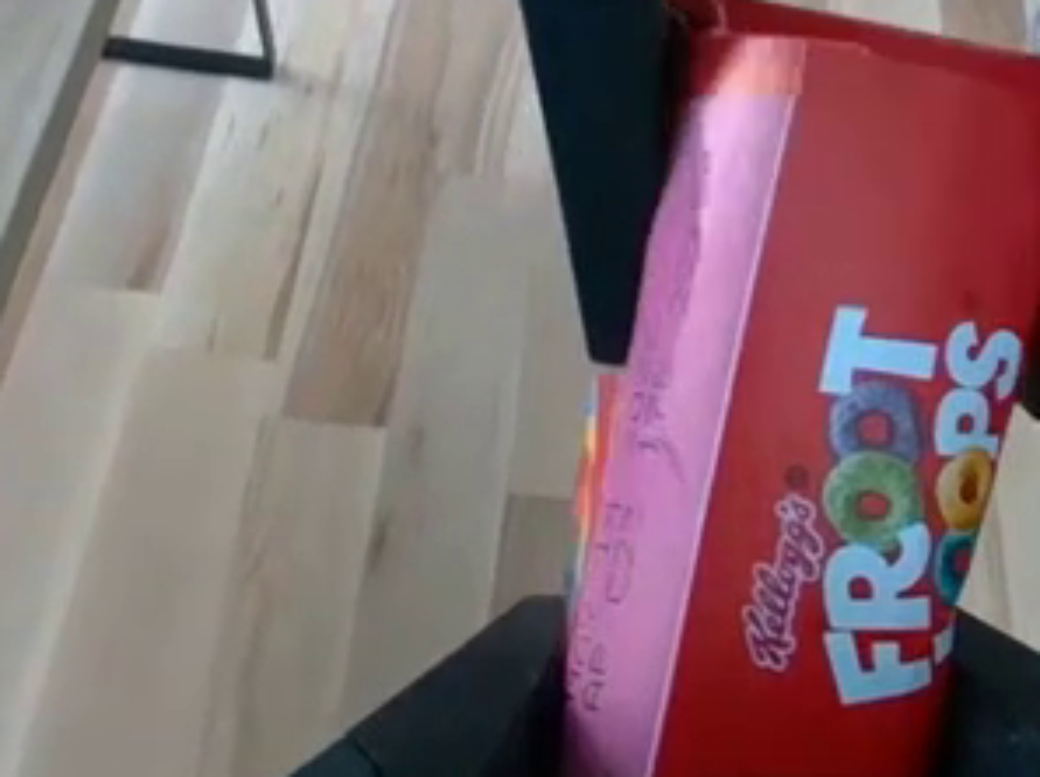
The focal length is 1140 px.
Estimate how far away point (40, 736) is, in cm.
34.4
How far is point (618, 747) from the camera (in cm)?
8.3
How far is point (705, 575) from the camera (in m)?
0.08
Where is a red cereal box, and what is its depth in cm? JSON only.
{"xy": [880, 148], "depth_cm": 8.2}
